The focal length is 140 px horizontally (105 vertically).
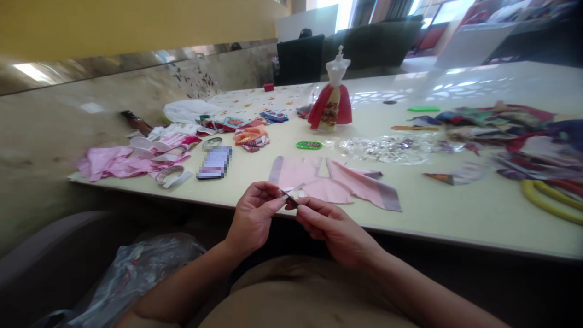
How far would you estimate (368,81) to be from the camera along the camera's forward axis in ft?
4.36

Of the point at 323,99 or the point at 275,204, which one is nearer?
the point at 275,204

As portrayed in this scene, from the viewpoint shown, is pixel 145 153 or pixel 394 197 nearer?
pixel 394 197

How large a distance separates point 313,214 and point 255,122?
1.693 feet

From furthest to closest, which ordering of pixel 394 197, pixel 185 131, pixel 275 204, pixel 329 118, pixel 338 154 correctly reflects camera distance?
pixel 185 131
pixel 329 118
pixel 338 154
pixel 394 197
pixel 275 204

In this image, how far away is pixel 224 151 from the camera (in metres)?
0.46

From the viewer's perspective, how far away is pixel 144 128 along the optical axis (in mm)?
577

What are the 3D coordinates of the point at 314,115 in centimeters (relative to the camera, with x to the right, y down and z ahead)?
(6.9, -20.7, 48.6)

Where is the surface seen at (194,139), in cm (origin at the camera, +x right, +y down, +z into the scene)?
(-38.8, -13.0, 52.0)

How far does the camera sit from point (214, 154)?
434mm

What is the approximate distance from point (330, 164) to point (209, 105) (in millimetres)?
888

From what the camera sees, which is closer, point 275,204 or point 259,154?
point 275,204

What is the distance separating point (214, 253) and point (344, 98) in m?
0.56

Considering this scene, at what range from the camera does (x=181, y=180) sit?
366mm

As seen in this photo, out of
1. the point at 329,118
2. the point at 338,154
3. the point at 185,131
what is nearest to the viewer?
the point at 338,154

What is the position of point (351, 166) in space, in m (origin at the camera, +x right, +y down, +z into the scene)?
(0.147, 0.009, 0.388)

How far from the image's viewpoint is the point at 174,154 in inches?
17.28

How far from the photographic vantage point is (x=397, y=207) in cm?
30.0

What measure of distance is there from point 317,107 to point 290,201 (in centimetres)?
40.2

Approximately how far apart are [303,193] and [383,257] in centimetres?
17.5

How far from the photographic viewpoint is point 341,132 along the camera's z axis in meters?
0.53

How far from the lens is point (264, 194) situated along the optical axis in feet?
0.79

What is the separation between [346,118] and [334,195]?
357mm
